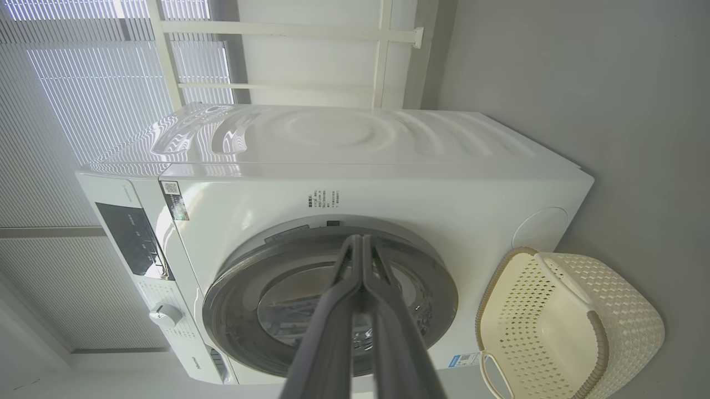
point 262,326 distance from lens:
57.4 cm
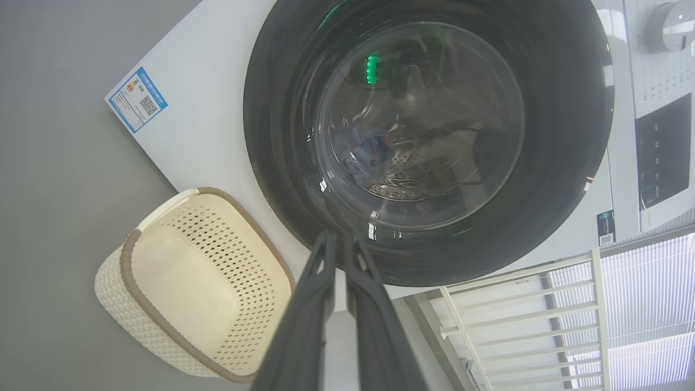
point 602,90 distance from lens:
29.7 cm
